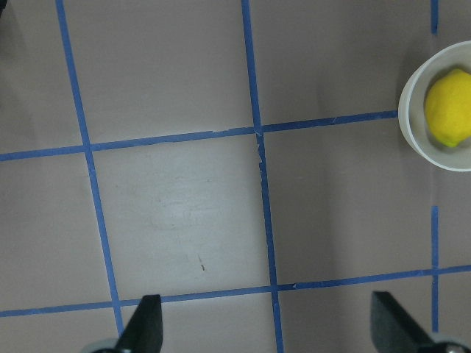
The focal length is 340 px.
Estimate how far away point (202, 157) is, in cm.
47.5
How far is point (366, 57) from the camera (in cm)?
45.2
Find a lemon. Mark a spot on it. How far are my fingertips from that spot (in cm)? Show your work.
Where the fingertips would meet: at (263, 300), depth ≈ 16.0 cm
Lemon: at (449, 97), depth ≈ 42.5 cm
Forward = object depth - fingertip depth = 42.5 - 16.0 = 26.5 cm
Right of the fingertips ≈ 25.2 cm
Down from the fingertips ≈ -15.8 cm
Total distance = √(forward² + right² + down²) = √(26.5² + 25.2² + (-15.8)²) = 39.8 cm
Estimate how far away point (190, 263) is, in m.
0.504
